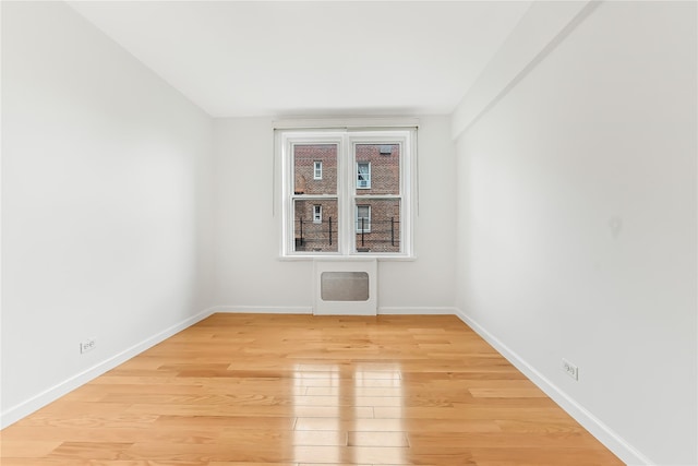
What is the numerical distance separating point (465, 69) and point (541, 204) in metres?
1.59

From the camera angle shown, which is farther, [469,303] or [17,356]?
[469,303]

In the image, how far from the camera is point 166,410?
2.12 metres

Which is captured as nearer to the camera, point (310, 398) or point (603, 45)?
point (603, 45)

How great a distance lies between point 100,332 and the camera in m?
2.69

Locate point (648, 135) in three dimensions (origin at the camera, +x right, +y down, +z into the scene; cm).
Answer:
(123, -40, 151)

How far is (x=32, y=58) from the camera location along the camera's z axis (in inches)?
84.2

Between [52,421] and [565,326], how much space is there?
2.92 m

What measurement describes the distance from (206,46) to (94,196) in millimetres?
1441

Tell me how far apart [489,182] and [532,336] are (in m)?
1.50

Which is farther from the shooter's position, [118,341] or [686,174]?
[118,341]

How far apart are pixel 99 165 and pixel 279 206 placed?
2.23 m

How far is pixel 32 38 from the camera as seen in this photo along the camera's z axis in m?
2.14

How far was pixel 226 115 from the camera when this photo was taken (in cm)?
462

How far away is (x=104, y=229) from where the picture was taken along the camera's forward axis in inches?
108

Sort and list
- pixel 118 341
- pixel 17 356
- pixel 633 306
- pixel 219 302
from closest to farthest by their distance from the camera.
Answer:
1. pixel 633 306
2. pixel 17 356
3. pixel 118 341
4. pixel 219 302

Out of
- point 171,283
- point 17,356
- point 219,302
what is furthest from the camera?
point 219,302

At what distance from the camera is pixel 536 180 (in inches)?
99.2

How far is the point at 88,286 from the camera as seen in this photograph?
2.58 meters

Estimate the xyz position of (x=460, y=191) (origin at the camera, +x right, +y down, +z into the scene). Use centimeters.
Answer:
(134, -50, 441)

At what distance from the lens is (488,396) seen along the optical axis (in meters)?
2.29

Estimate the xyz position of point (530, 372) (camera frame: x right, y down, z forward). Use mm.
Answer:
(1261, 970, 2547)

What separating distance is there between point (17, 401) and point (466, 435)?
2.42m
